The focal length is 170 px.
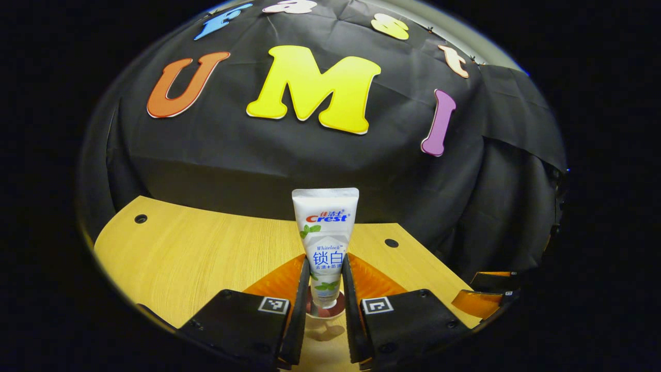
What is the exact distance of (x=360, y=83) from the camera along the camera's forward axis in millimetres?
438

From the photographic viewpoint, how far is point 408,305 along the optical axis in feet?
0.18

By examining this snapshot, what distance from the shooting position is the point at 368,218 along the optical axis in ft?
2.23

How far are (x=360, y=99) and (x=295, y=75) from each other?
0.755ft

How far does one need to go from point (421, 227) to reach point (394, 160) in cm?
49.0

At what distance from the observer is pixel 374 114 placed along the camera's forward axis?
0.49m

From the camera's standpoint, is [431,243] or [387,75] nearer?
[387,75]

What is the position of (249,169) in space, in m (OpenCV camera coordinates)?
(-0.248, -0.069, 0.459)

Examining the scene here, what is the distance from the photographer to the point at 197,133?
0.36 m

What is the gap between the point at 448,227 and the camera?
82.9cm

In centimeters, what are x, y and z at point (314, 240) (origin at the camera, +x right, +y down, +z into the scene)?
(-1.1, 4.0, 10.9)

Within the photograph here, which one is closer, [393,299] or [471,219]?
[393,299]

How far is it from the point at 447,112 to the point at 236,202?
0.97 metres

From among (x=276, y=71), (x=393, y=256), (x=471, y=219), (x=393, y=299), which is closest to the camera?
(x=393, y=299)

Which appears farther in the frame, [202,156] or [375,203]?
[375,203]

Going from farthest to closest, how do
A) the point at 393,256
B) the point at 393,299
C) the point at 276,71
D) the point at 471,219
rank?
the point at 471,219 → the point at 393,256 → the point at 276,71 → the point at 393,299

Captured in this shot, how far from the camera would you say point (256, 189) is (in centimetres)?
48.9

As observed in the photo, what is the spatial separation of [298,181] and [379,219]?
401 millimetres

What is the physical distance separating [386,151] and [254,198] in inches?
19.33

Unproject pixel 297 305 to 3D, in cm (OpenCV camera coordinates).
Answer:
(-1.8, 7.0, 6.6)

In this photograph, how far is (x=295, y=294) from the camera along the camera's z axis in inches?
3.02

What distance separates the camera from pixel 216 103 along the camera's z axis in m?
0.35

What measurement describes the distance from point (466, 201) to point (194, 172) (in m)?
1.35
